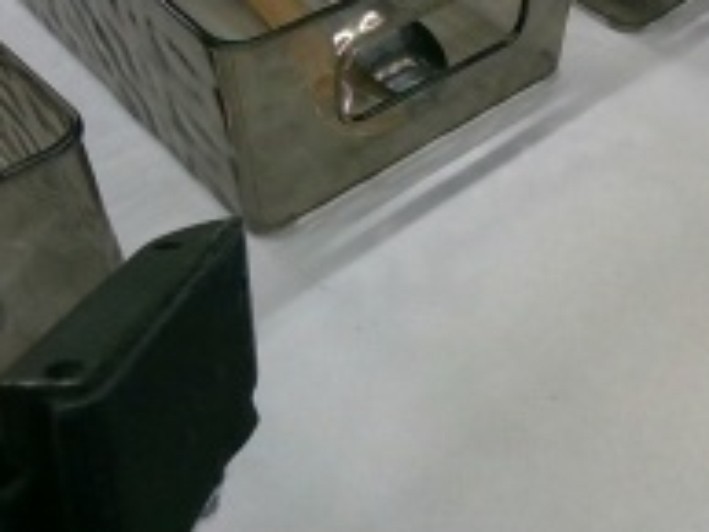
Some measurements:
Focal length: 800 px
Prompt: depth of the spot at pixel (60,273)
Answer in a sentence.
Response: Its depth is about 20.9 cm.

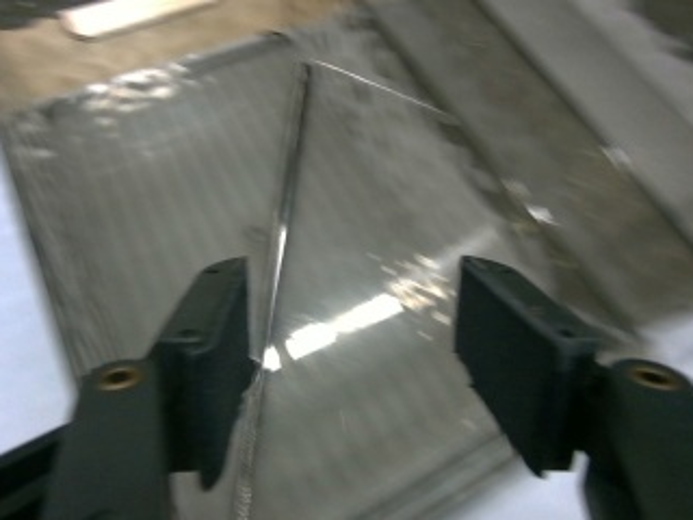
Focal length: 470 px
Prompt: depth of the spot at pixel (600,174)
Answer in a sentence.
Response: Its depth is about 26.9 cm.

